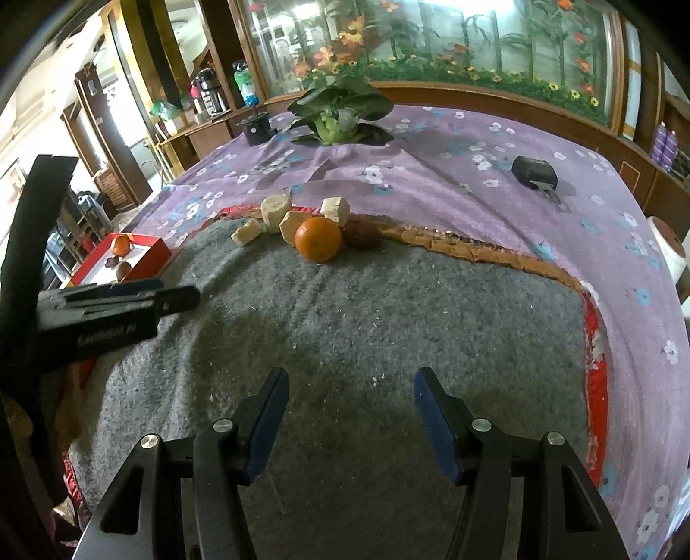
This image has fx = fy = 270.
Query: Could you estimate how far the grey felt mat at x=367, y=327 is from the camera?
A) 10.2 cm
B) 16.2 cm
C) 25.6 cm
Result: B)
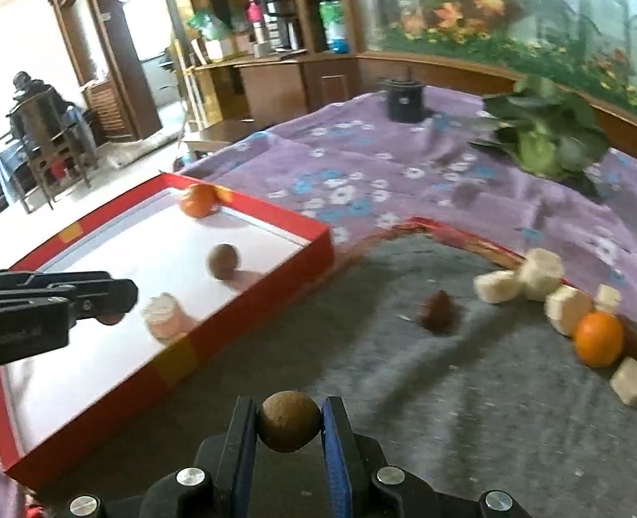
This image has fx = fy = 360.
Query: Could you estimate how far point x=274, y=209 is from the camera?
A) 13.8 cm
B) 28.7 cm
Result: B)
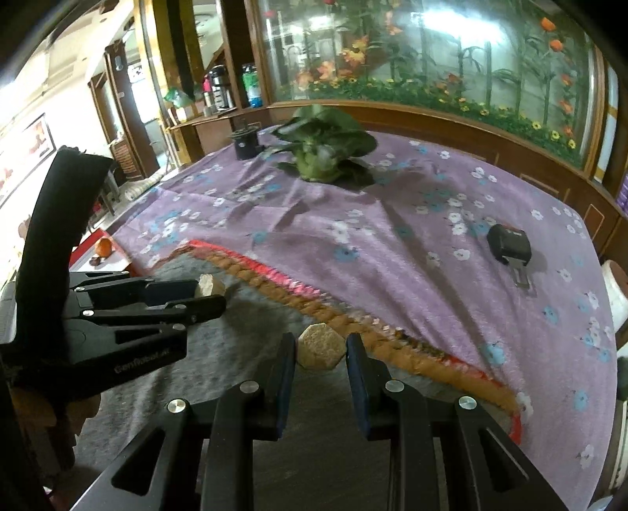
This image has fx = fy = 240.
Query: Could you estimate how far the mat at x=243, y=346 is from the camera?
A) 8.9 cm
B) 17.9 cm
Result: B)
